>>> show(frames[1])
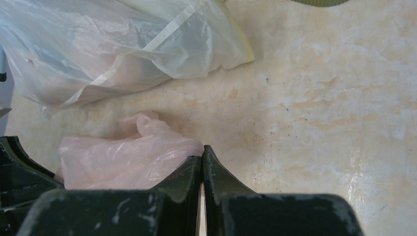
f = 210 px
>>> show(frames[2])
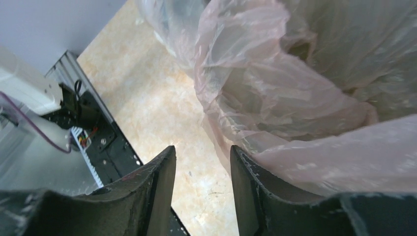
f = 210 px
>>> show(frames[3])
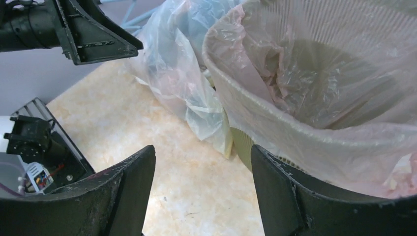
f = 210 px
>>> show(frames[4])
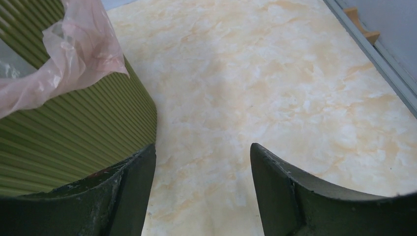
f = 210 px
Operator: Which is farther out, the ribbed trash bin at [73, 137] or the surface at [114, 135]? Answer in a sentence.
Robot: The surface at [114, 135] is more distant.
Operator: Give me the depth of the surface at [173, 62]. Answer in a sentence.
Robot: It's about 35.6cm away.
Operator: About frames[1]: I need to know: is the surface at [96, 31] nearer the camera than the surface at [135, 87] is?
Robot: Yes.
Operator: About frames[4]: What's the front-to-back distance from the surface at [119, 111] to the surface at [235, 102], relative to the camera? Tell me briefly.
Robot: Approximately 8.2cm.
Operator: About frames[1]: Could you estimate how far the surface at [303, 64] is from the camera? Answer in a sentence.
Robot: That's 31.3cm.
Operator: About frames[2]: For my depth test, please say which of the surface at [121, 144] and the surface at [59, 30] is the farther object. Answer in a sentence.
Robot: The surface at [59, 30] is further.
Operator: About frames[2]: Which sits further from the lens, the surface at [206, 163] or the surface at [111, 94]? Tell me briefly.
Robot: Probably the surface at [111, 94].
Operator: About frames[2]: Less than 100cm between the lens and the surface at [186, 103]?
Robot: Yes.
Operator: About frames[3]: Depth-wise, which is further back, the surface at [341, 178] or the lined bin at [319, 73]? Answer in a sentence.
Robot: That's the lined bin at [319, 73].
